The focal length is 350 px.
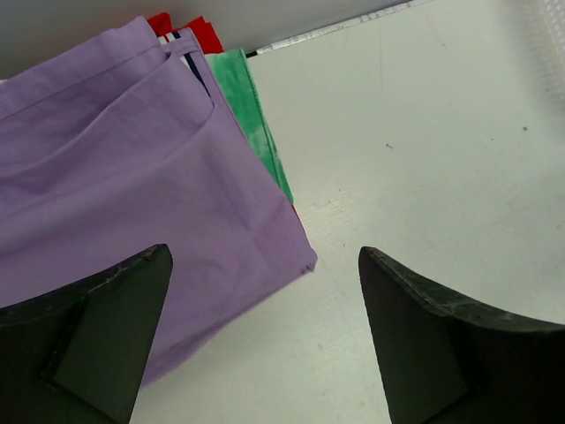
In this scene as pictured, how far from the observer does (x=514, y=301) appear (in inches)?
17.04

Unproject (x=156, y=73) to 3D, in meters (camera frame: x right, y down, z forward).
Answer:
(-0.082, -0.098, 0.238)

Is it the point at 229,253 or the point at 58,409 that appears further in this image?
the point at 229,253

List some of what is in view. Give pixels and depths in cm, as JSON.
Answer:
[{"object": "trousers", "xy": [133, 177], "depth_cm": 24.6}, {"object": "green-and-white garment", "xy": [252, 116], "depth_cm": 30.8}]

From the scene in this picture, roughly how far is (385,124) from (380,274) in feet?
1.188

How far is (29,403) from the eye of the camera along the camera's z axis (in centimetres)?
7.0

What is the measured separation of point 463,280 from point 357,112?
9.72 inches

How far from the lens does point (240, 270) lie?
260 mm

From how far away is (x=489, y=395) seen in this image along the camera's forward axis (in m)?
0.062

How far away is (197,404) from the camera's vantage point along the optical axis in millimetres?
362

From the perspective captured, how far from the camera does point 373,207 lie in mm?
422

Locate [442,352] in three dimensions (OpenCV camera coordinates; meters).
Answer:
(0.036, 0.030, 0.074)

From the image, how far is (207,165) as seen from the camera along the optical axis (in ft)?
0.837

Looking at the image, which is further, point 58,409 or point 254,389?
point 254,389

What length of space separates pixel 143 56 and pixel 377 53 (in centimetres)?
32.6

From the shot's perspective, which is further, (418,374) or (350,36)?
(350,36)

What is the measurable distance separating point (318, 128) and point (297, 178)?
70mm

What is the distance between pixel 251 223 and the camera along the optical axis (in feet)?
0.858
